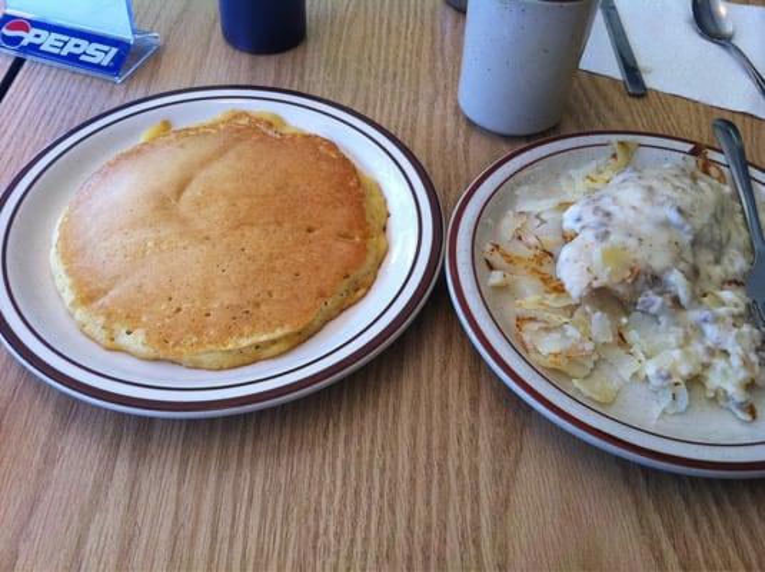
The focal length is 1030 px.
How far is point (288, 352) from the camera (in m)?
0.578
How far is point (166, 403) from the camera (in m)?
0.535
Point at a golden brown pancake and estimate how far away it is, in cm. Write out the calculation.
Pixel: (218, 243)
Opposite edges: (55, 275), (383, 209)
Span in the image = sqrt((383 - 55)^2 + (275 - 209)^2) = 335 px
Physical span ≈ 20.0 cm
Distance = focal length * physical span / span in the image = 1030 * 20.0 / 335 = 61.5 cm
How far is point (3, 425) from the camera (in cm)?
55.6
